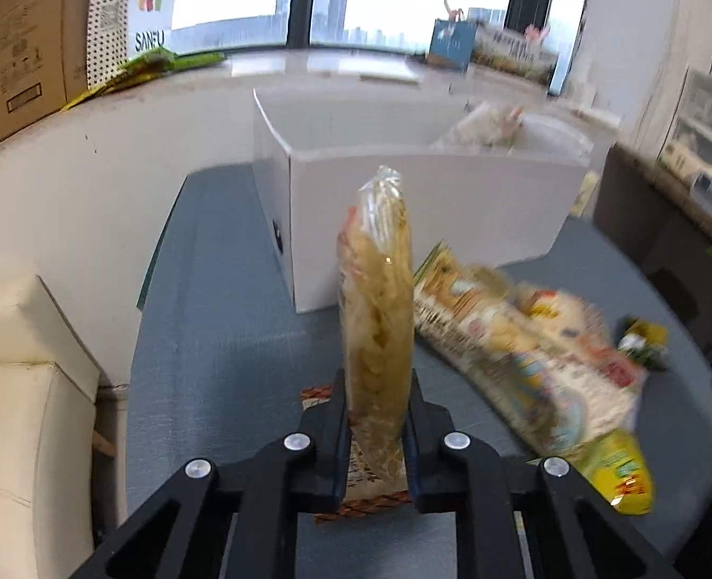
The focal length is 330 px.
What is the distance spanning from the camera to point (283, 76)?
354 mm

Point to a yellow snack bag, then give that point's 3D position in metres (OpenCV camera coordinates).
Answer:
(377, 308), at (0.005, 0.005, 0.078)

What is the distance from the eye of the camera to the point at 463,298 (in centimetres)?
19.1

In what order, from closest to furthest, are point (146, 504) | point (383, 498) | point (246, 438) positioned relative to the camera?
point (146, 504) → point (383, 498) → point (246, 438)

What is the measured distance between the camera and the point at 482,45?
1.972 feet

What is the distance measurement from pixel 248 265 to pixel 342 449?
0.220 metres

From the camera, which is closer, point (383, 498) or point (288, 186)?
point (383, 498)

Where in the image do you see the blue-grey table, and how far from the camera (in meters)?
[222,340], 0.214 meters

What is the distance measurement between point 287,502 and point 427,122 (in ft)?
1.399

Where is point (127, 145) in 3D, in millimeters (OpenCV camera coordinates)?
(-323, -200, 344)

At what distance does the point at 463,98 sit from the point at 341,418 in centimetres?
43.4

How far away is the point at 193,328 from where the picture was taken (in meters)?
0.218

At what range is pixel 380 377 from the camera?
8.3cm

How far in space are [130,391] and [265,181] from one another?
20.5cm

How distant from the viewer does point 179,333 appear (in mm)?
214

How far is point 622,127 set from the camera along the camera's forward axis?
53.6 centimetres

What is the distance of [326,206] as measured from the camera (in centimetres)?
18.6

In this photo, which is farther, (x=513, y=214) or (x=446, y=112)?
(x=446, y=112)

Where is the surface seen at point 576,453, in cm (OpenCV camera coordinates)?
(11.9, 9.0, 13.2)
